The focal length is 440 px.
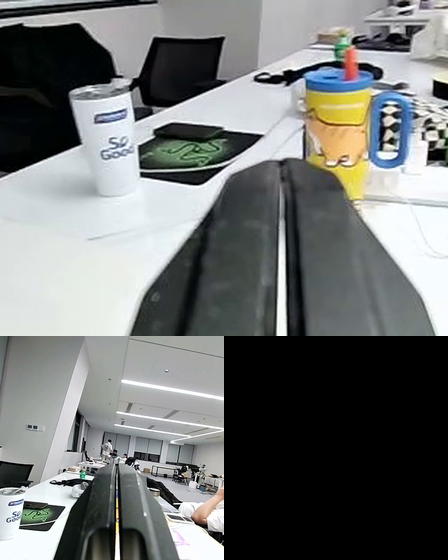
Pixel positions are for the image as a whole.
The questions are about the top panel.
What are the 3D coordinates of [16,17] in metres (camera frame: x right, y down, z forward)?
(-0.888, -0.651, 1.999)

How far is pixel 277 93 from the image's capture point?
1312 mm

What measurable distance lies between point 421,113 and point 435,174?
0.117 m

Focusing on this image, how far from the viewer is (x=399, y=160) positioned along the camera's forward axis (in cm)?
54.4

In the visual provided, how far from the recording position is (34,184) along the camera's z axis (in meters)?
0.810

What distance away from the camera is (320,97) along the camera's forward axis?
1.674 ft

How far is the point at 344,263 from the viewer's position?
0.064 m

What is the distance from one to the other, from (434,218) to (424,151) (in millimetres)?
120

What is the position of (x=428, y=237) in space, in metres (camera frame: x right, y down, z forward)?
(0.265, 0.090, 0.550)

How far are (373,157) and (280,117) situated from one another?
0.544 m

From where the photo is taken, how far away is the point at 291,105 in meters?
1.085

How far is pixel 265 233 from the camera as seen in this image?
0.231 feet

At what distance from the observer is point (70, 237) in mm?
632

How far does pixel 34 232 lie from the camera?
650mm

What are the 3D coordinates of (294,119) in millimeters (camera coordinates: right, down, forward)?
(175, -119, 1058)

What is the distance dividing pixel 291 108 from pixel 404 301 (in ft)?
3.656
